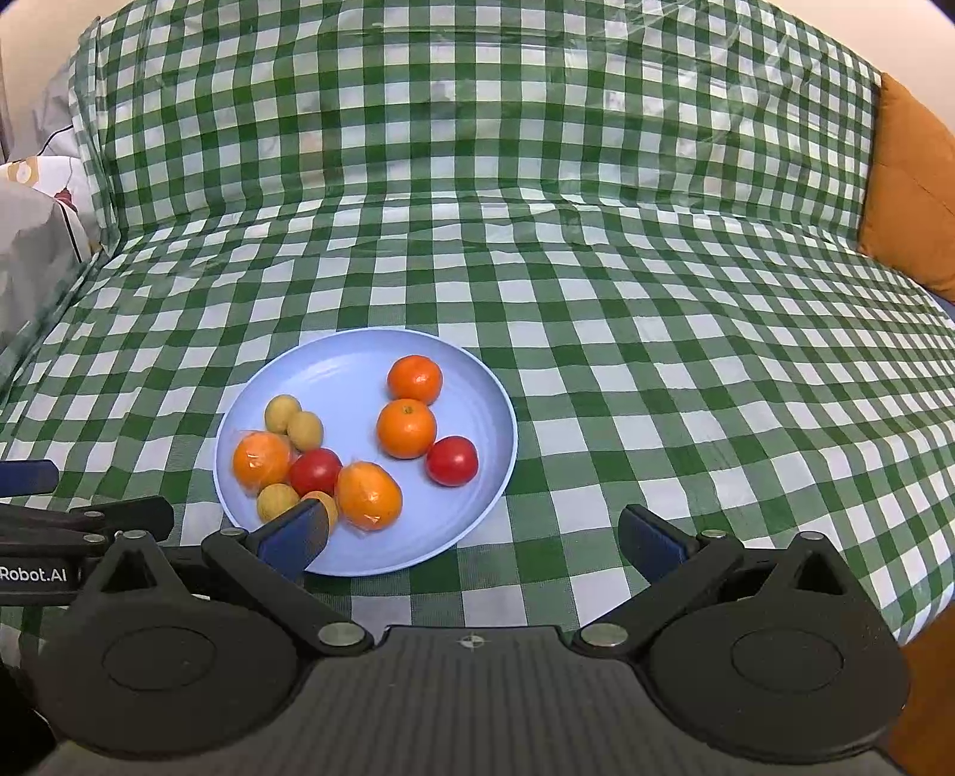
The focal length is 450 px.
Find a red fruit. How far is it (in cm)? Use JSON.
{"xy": [452, 456], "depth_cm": 26.3}
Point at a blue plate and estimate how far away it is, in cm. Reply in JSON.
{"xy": [336, 375], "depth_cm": 33.2}
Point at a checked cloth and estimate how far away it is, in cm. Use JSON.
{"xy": [612, 197], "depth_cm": 59.4}
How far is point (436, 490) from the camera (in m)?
0.27
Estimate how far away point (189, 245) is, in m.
0.49
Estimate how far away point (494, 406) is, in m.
0.30
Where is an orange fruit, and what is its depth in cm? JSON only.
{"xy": [406, 427], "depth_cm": 27.3}
